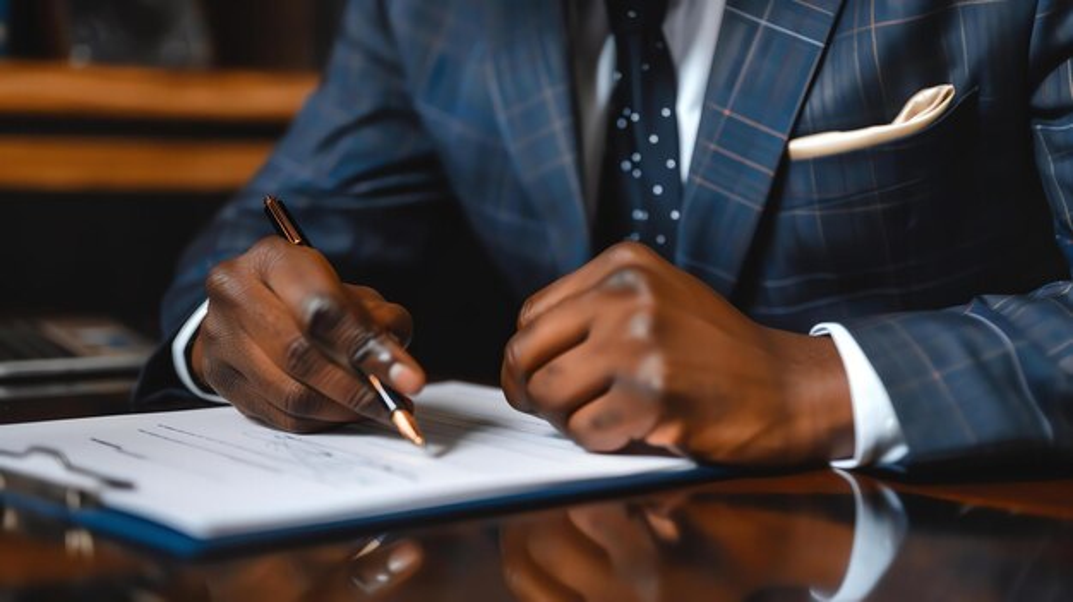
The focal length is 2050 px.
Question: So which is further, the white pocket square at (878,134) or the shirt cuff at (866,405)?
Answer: white pocket square

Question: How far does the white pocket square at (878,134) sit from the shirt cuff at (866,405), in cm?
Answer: 22.5

